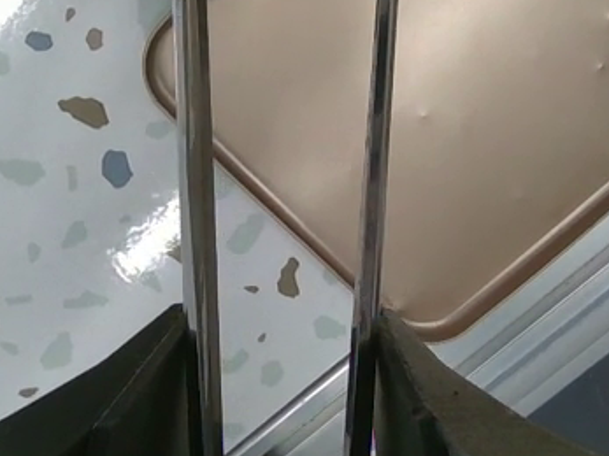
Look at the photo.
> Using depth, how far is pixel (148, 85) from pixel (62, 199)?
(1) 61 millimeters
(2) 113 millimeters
1
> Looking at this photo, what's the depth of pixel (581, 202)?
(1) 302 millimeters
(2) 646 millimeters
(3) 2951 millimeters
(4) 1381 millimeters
1
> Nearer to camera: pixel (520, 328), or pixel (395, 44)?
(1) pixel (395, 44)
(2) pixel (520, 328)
1
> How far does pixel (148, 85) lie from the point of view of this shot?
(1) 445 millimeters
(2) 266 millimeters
2
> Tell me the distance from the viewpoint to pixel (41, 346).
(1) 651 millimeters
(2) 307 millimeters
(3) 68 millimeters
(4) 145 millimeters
2
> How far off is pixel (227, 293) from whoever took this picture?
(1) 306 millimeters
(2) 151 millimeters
1
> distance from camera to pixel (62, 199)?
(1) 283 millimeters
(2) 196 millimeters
1
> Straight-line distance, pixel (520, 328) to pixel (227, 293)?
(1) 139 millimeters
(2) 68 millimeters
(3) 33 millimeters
1
